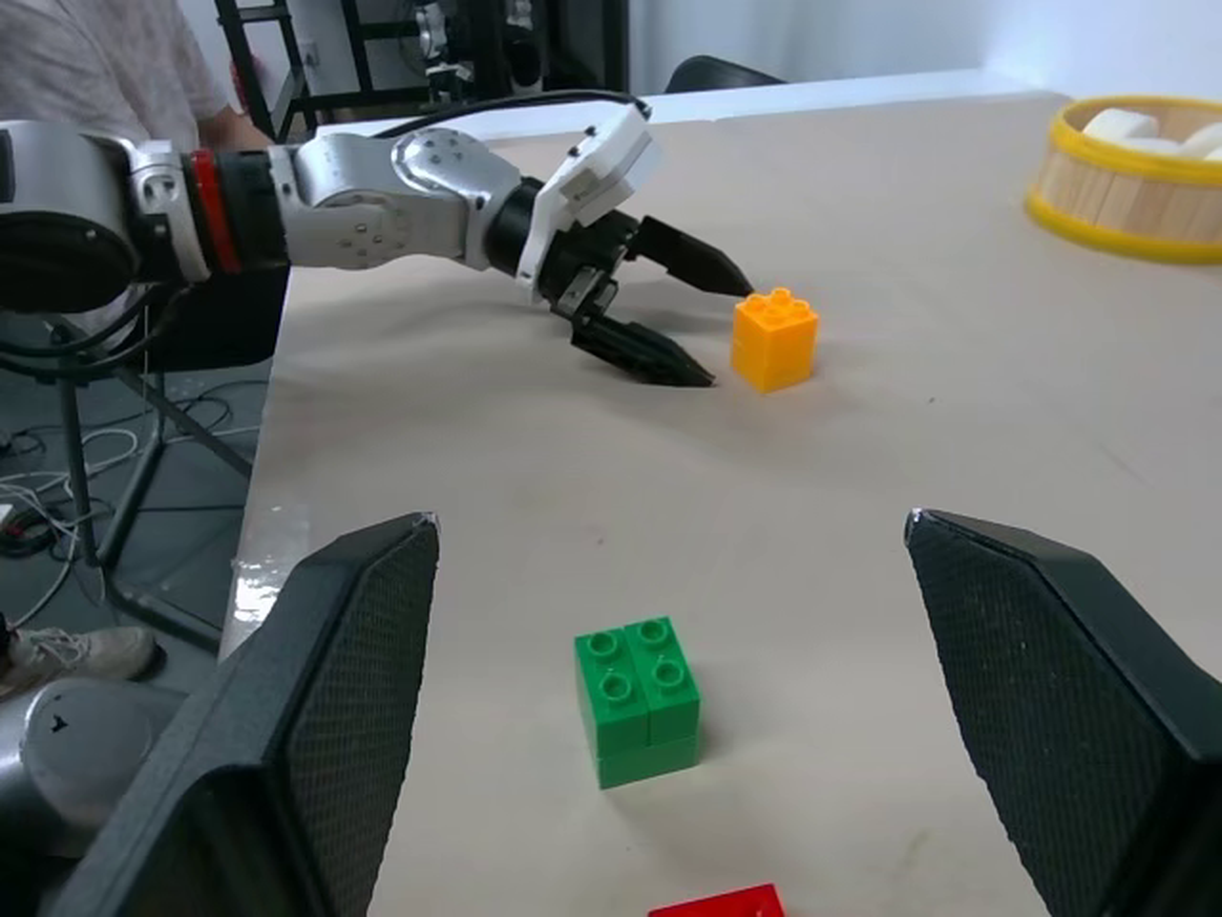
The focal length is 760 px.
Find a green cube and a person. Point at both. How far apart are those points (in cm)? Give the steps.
Green cube: at (642, 700), depth ≈ 21.2 cm
Person: at (96, 56), depth ≈ 82.1 cm
Difference across the image ≈ 76.9 cm
Depth difference = 82.1 - 21.2 = 60.9 cm
Distance = sqrt(difference across the image^2 + depth difference^2) = sqrt(76.9^2 + 60.9^2) = 98.1 cm
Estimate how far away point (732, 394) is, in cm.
38.5
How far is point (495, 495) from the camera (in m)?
0.327
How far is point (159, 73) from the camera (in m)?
0.907
